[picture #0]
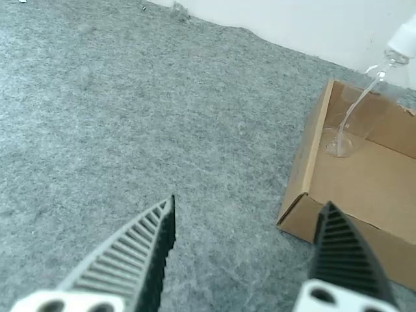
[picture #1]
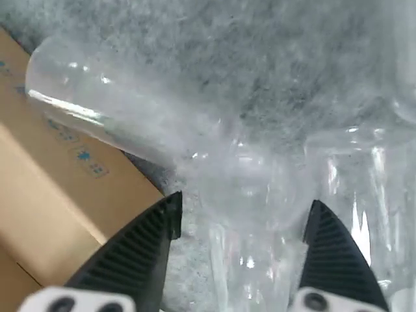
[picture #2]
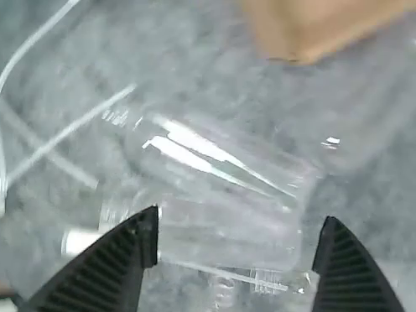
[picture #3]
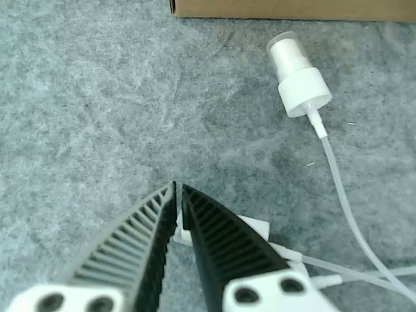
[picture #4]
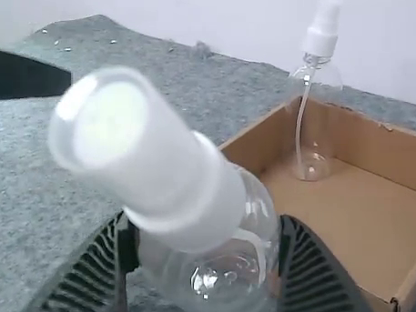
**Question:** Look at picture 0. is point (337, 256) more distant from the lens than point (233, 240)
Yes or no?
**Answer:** No.

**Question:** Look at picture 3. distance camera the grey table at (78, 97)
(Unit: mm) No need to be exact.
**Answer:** 190 millimetres.

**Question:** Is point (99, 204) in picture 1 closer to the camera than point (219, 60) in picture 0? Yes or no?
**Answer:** Yes.

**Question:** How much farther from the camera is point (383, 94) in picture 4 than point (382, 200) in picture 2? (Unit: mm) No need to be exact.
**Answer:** 253 millimetres.

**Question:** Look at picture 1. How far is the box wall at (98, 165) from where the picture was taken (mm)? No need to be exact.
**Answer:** 155 millimetres.

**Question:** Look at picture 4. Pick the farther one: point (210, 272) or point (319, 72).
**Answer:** Point (319, 72).

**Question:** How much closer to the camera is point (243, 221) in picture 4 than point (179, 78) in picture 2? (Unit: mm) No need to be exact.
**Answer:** 103 millimetres.

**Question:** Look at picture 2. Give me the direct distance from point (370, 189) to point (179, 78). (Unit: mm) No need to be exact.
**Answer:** 144 millimetres.

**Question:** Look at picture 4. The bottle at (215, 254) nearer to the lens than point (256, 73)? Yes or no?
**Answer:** Yes.

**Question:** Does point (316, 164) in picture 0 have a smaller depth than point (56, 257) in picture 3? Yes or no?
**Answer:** No.

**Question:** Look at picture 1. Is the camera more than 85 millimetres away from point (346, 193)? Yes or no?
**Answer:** Yes.

